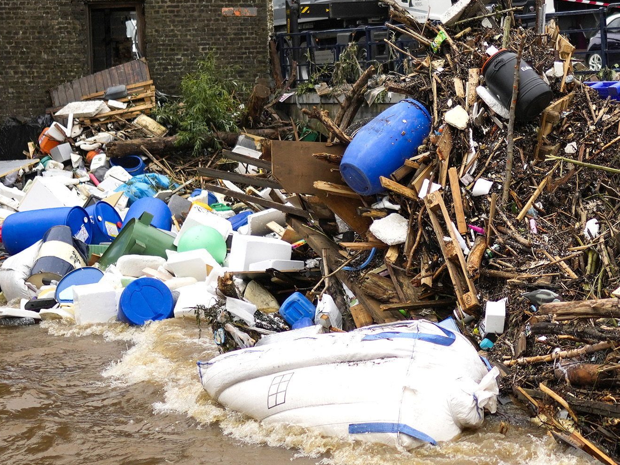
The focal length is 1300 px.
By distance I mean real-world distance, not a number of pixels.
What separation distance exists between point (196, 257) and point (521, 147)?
12.5ft

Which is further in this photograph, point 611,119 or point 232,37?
point 232,37

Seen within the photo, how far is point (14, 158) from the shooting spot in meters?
20.1

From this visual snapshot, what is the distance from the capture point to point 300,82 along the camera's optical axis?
21.2m

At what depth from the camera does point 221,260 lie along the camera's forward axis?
43.7ft

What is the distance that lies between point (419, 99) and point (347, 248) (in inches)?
63.5

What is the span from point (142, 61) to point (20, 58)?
1.79m

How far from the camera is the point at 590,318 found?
27.5 ft

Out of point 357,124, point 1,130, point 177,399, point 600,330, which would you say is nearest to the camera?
point 600,330

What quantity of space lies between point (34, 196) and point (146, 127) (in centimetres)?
344

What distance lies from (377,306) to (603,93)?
313 cm

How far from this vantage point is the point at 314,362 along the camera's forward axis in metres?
8.78

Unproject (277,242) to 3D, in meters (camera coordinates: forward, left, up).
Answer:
(11.89, 0.28, -0.09)

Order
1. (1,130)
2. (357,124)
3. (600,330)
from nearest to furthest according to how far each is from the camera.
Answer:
1. (600,330)
2. (357,124)
3. (1,130)

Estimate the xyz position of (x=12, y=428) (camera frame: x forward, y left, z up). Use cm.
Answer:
(956, 204, -136)

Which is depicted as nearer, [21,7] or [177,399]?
[177,399]

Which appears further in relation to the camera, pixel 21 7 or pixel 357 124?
pixel 21 7

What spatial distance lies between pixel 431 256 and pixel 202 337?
97.3 inches

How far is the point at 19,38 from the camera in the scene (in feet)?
67.8

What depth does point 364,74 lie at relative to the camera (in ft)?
44.1

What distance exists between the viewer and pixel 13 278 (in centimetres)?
1389

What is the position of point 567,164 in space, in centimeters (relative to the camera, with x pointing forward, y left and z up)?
(1024, -206, 55)

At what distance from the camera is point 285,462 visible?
8.30 meters
